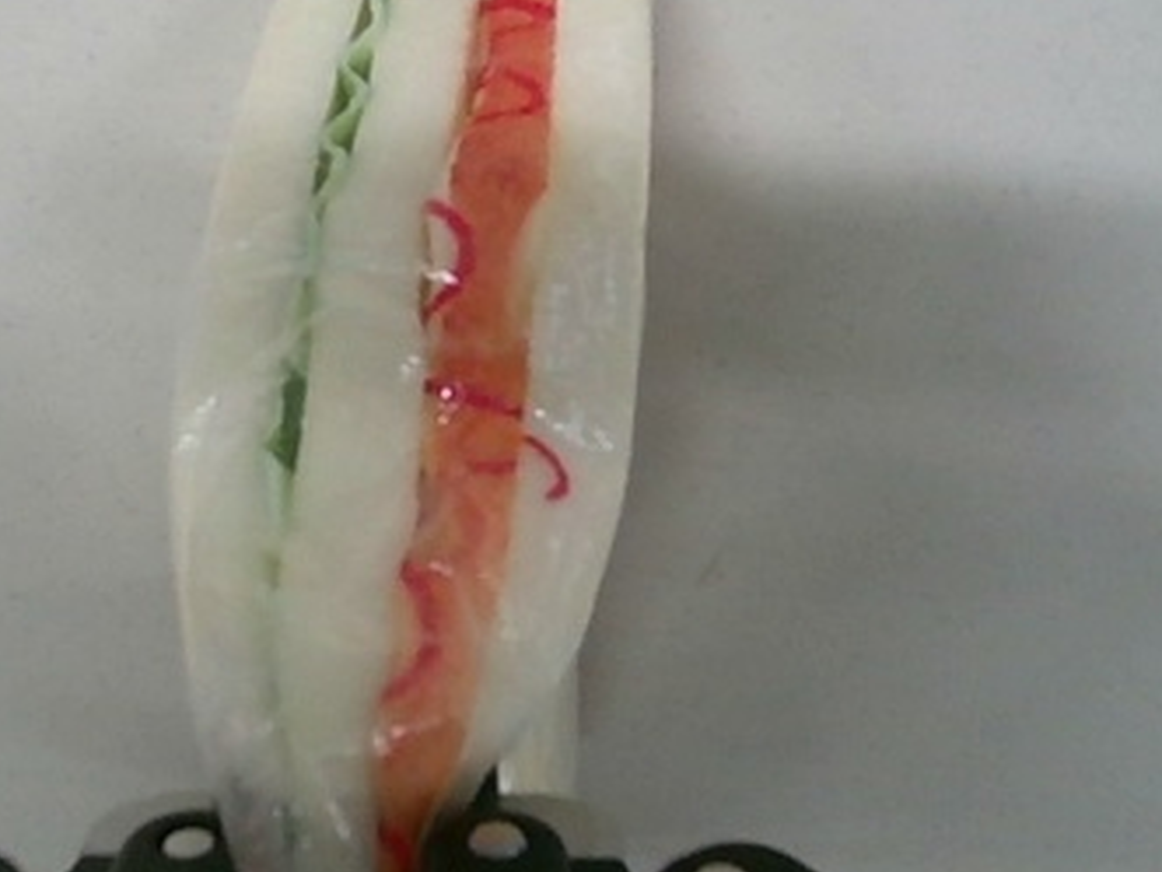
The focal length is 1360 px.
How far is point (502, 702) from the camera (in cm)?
12.4
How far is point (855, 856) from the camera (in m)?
0.234
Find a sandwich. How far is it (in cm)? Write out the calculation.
Pixel: (407, 425)
Edges: (172, 420), (633, 456)
Size in pixels = √((633 − 172)² + (456 − 420)²) = 462 px
Real size ≈ 4.6 cm
Depth = focal length × real size / size in pixels = 1360 × 4.6 / 462 = 13.5 cm
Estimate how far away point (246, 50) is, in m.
0.202
